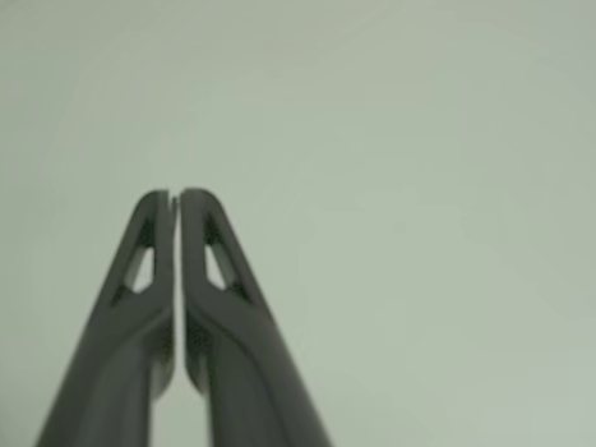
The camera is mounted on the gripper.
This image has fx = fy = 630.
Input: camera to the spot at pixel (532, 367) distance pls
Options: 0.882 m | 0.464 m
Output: 0.882 m
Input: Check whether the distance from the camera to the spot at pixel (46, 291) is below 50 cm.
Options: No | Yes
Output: No
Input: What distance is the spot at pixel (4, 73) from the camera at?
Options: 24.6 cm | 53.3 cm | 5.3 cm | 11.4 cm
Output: 53.3 cm
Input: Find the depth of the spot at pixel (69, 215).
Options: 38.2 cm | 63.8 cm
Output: 63.8 cm
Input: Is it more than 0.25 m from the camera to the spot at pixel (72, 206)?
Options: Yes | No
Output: Yes
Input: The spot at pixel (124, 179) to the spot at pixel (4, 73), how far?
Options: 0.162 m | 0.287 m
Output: 0.162 m
